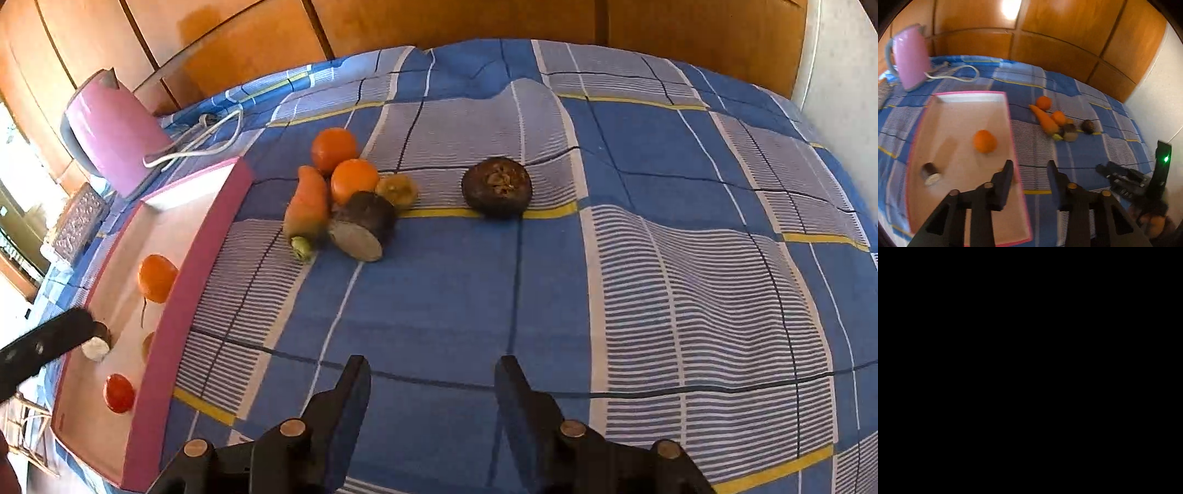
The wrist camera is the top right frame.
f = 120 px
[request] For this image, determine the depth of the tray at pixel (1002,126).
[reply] 9.3 in
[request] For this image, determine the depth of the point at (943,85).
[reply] 10.8 in
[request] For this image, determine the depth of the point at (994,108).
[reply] 10.3 in
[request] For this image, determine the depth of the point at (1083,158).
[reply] 9.6 in
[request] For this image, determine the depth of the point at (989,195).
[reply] 2.7 in
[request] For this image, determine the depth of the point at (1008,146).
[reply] 8.4 in
